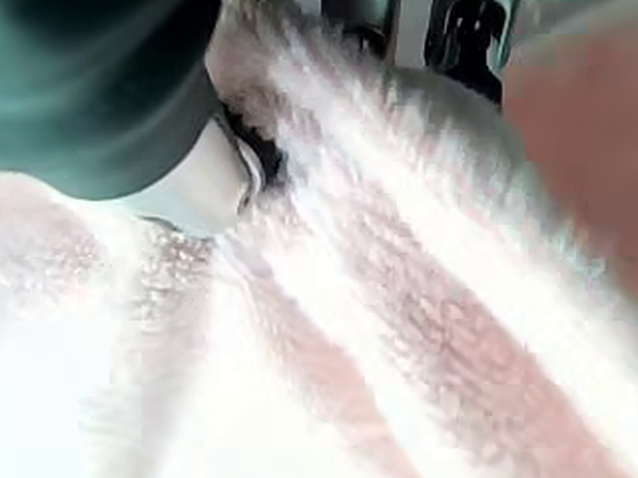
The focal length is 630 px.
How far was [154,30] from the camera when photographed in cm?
6.6

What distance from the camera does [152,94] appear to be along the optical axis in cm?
7.3

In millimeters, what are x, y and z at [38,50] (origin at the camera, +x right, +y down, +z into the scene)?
(-26, -18, 57)

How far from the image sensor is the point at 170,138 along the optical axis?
8.7cm

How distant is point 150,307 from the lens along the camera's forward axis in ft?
0.378

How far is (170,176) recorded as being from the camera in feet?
0.308

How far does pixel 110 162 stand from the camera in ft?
0.266

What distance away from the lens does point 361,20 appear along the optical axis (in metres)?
0.106

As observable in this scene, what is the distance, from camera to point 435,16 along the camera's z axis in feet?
0.359

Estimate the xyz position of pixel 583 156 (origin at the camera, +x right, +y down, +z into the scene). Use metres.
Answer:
(0.089, -0.029, 0.215)

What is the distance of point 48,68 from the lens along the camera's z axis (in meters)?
0.059
